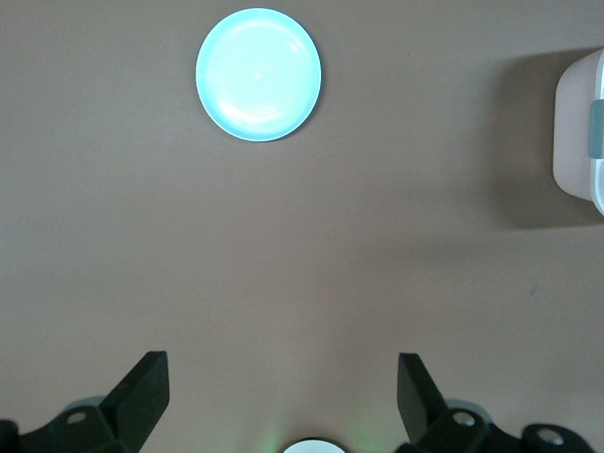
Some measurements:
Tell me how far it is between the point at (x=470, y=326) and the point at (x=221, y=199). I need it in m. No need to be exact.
~0.46 metres
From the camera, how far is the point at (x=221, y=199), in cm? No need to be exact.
63 centimetres or so.
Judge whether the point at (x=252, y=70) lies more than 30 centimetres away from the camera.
Yes.
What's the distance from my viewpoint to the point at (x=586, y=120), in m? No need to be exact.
I'd say 0.47 metres.
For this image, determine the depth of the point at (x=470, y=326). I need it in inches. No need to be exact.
I'd estimate 25 inches.
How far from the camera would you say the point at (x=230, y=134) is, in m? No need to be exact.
Approximately 0.61 metres.
